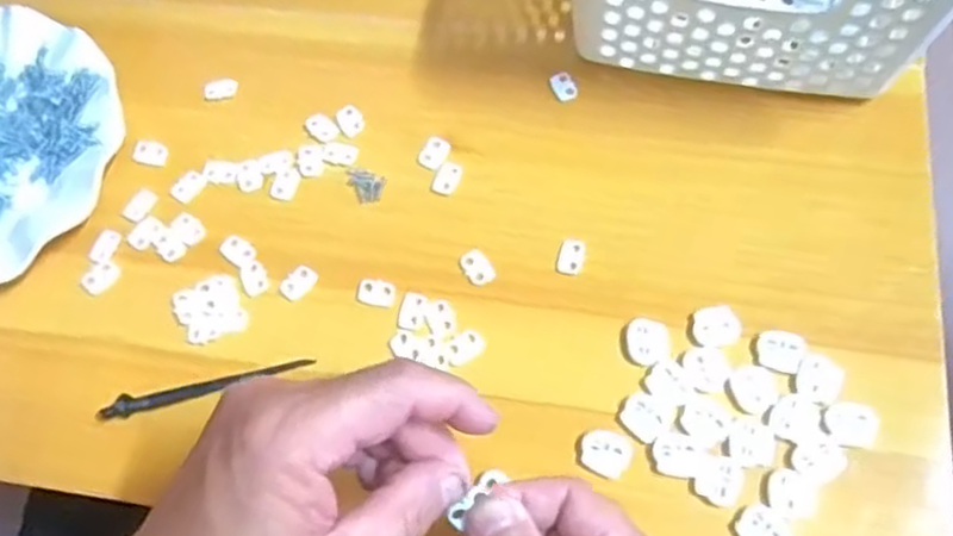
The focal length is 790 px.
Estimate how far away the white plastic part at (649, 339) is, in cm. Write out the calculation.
Opposite edges: (646, 318), (646, 367)
Actual size ≈ 2.4 cm
Apparent size = 367 - 318 = 49 px
Distance = focal length * actual size / apparent size = 790 * 2.4 / 49 = 38.7 cm
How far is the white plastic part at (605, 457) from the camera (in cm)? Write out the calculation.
Opposite edges: (578, 453), (633, 453)
Actual size ≈ 2.6 cm
Apparent size = 633 - 578 = 55 px
Distance = focal length * actual size / apparent size = 790 * 2.6 / 55 = 37.3 cm
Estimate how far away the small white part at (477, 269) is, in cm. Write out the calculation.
Opposite edges: (466, 252), (487, 283)
Actual size ≈ 2.0 cm
Apparent size = sqrt((487 - 466)^2 + (283 - 252)^2) = 37 px
Distance = focal length * actual size / apparent size = 790 * 2.0 / 37 = 42.7 cm
